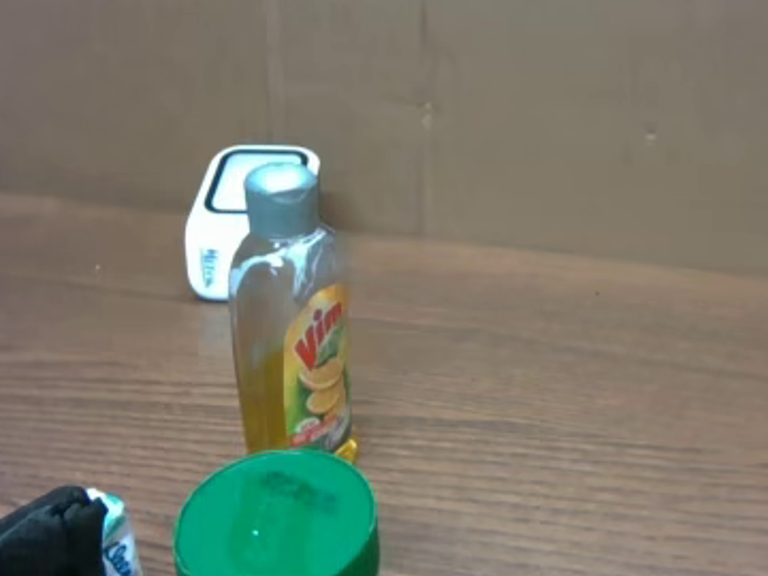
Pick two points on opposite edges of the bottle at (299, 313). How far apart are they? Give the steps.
Physical span ≈ 5.1 cm
Opposite edges: (231, 318), (346, 311)
Apparent span = √((346 - 231)² + (318 - 311)²) = 115 px
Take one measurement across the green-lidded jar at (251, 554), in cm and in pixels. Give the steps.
Physical span ≈ 6.2 cm
Opposite edges: (176, 554), (378, 554)
Apparent span = 378 - 176 = 202 px
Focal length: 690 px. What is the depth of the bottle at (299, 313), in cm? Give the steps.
Distance = focal length · physical span / apparent span = 690 · 5.1 / 115 = 30.6 cm
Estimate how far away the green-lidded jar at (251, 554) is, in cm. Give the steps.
Distance = focal length · physical span / apparent span = 690 · 6.2 / 202 = 21.2 cm
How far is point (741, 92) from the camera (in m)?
0.553
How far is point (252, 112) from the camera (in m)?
0.652
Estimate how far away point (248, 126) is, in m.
0.659
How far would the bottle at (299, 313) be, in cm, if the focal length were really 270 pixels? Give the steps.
Distance = focal length · physical span / apparent span = 270 · 5.1 / 115 = 12.0 cm
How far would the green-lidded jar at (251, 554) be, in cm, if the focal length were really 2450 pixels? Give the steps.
Distance = focal length · physical span / apparent span = 2450 · 6.2 / 202 = 75.2 cm
